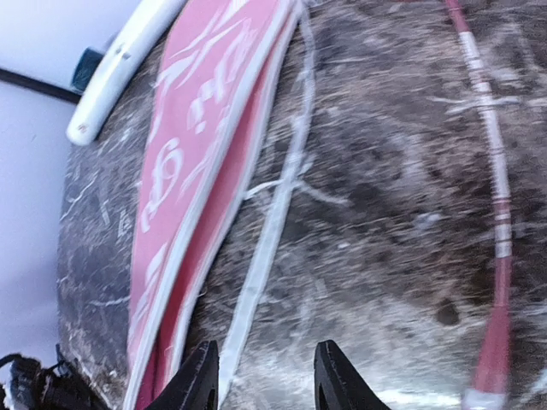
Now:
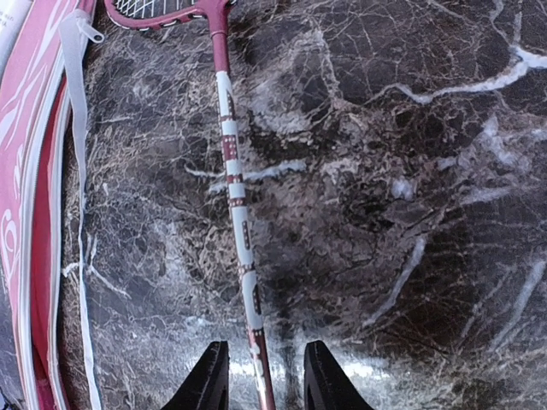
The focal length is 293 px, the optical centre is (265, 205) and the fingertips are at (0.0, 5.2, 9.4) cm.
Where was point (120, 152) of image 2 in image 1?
[354, 84]
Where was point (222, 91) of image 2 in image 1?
[469, 43]
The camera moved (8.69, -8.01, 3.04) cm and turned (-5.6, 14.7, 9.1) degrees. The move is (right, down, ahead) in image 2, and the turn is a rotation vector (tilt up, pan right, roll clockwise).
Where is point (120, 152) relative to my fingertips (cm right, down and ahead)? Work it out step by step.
In image 1: (354, 84)
Lens distortion: too large to triangulate
Estimated depth ≈ 16.2 cm
Right of the camera ≈ -8.8 cm
Down from the camera ≈ -3.2 cm
From the fingertips = (right, down, depth) − fingertips = (-8.8, -3.2, 16.2) − (0.0, 5.2, 9.4) = (-8.8, -8.4, 6.8) cm
Between the fingers? no
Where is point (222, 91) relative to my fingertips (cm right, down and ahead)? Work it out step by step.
In image 1: (469, 43)
Lens distortion: too large to triangulate
Estimated depth ≈ 11.2 cm
Right of the camera ≈ -1.7 cm
Down from the camera ≈ -4.6 cm
From the fingertips = (right, down, depth) − fingertips = (-1.7, -4.6, 11.2) − (0.0, 5.2, 9.4) = (-1.7, -9.8, 1.8) cm
Between the fingers? no
